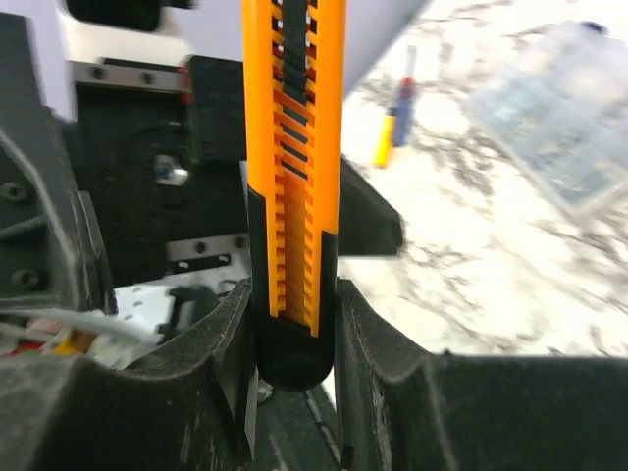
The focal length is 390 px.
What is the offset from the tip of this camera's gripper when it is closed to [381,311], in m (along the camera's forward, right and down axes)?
(0.306, 0.082, 0.067)

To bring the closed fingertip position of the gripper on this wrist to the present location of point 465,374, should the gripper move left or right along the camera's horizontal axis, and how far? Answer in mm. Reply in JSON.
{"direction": "right", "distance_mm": 19}

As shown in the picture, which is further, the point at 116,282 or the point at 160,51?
the point at 160,51

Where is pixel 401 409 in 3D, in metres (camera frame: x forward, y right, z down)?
(0.039, 0.009, 0.018)

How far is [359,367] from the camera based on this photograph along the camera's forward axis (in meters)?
0.070

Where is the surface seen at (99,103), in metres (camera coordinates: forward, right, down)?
(0.162, -0.092, -0.057)

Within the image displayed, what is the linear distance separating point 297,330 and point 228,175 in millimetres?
104

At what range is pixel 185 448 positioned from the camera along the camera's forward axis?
0.193 ft

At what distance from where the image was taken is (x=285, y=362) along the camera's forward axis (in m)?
0.116

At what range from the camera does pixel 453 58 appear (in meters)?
0.556

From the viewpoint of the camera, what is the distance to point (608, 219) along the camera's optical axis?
0.339m

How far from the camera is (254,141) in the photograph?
0.092 meters

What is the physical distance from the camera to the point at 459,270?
1.350 feet

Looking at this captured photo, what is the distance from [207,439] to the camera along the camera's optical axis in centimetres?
6.4

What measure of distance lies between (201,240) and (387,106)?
0.506 meters

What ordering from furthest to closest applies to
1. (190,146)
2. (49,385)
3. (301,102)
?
(190,146) > (301,102) > (49,385)

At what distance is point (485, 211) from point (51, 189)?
40.8 cm

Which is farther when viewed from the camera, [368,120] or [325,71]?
[368,120]

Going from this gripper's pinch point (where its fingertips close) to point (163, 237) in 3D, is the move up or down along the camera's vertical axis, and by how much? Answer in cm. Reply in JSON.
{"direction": "up", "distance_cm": 2.0}

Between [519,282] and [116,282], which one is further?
[519,282]

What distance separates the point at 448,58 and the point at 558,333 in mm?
421

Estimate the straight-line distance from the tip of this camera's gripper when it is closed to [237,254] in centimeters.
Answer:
5.4

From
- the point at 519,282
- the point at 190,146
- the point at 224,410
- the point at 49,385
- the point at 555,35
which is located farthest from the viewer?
the point at 555,35

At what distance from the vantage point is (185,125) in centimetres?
18.0

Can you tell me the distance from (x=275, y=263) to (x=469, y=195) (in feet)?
1.282

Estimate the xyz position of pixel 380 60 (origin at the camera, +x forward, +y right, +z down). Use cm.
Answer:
(68.0, 11.2, -31.6)

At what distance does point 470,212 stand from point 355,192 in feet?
1.083
